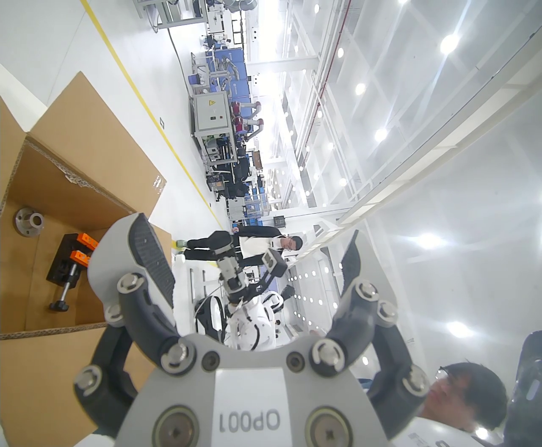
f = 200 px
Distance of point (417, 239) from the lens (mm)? Maybe 3579 millimeters.
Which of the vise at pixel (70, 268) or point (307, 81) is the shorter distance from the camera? That's the vise at pixel (70, 268).
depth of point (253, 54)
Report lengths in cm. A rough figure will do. Point (253, 54) sits about 596 centimeters away.
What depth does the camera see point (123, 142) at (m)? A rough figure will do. It's 0.38 meters away.
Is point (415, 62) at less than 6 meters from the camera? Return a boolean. True
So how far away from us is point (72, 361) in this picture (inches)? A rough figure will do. I'd estimate 9 inches.
